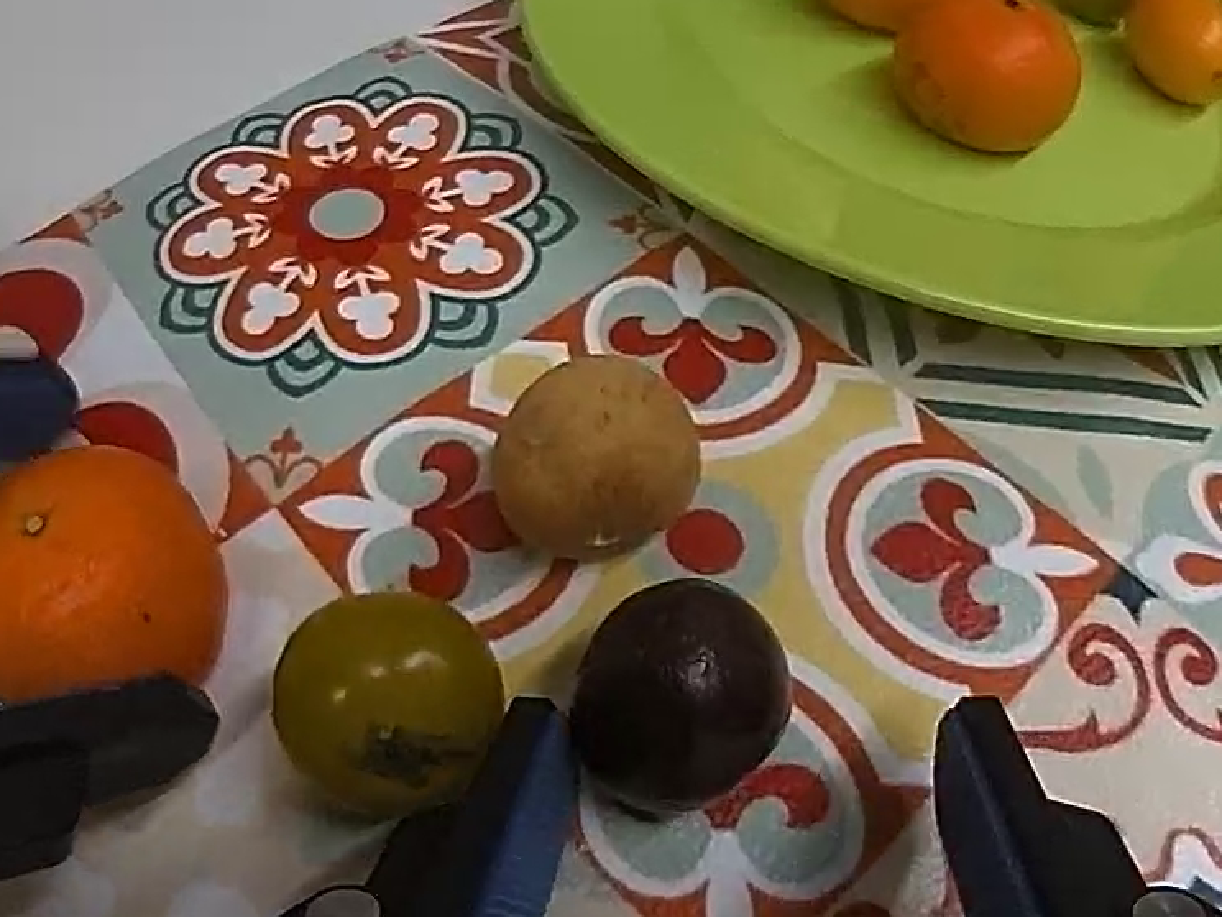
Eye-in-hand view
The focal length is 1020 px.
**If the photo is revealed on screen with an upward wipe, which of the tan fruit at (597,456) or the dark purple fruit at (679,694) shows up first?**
the dark purple fruit

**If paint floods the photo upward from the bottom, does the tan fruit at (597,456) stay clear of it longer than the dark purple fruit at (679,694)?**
yes

